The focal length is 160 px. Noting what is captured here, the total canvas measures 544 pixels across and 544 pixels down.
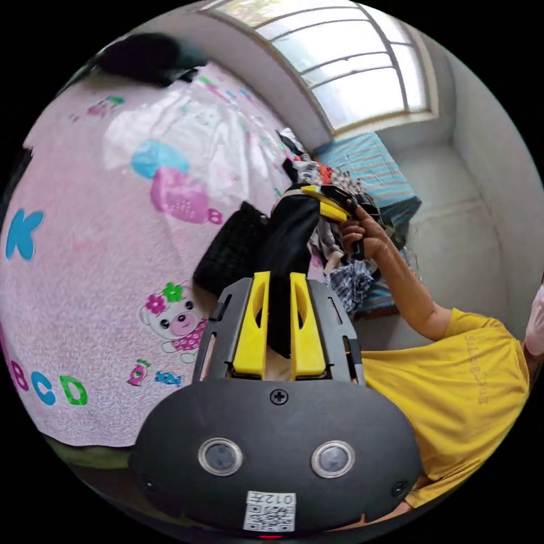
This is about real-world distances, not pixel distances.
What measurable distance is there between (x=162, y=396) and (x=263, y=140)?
112.8 cm

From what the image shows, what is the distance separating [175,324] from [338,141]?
2662mm

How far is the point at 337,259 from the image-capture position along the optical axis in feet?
3.179

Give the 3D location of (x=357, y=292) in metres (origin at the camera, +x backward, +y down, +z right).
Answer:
(-1.080, 0.117, 0.618)

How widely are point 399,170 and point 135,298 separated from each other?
2.296m

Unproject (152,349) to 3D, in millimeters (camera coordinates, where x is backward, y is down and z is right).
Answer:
(-183, 108, -180)

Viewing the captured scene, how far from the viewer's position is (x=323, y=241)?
93.6cm

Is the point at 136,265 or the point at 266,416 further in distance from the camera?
the point at 136,265

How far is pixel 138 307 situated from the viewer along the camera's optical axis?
183 millimetres

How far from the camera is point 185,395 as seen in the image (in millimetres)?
44

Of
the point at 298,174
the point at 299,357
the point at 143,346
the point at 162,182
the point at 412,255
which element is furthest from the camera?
the point at 412,255

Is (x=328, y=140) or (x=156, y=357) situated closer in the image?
(x=156, y=357)

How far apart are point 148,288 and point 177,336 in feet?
0.293

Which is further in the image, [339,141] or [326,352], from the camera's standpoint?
[339,141]

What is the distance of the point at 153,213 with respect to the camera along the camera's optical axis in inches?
8.96

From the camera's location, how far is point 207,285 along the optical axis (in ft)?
0.892

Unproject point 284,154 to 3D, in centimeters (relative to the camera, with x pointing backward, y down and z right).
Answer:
(-95.4, -87.6, 7.7)

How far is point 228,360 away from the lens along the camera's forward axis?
64 mm

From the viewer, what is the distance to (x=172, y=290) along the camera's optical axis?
23.6 centimetres

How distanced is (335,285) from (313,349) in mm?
1020

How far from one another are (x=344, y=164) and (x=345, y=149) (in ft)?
1.005

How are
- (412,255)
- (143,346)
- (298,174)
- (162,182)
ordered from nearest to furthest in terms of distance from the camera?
(143,346) → (162,182) → (298,174) → (412,255)

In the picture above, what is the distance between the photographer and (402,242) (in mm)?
1351
